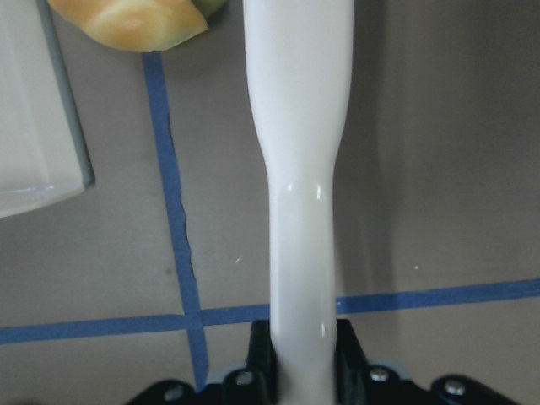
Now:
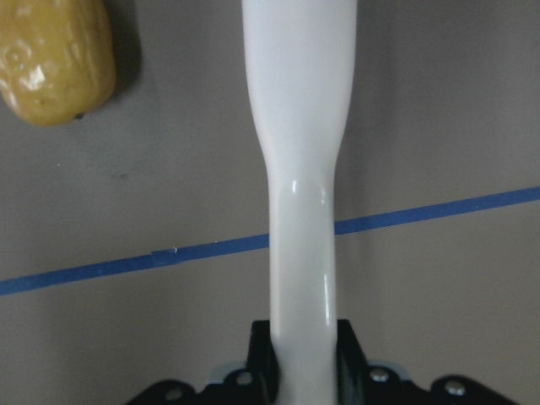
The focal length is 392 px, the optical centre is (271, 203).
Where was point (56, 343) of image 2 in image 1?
out of view
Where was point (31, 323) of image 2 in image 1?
out of view
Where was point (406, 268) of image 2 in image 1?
out of view
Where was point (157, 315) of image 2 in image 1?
out of view
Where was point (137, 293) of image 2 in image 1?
out of view
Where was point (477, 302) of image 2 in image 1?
out of view
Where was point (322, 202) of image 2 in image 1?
moved
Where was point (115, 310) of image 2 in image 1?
out of view
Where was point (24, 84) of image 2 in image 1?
out of view
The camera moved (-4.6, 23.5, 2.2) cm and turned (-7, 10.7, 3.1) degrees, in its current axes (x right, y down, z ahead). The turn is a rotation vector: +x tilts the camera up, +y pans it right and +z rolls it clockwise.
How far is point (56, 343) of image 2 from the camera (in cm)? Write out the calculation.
Match in image 1: out of view, so can't triangulate
Depth by eye ≈ 27.2 cm
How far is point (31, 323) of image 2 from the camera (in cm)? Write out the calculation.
Match in image 1: out of view, so can't triangulate
Depth by eye ≈ 26.5 cm
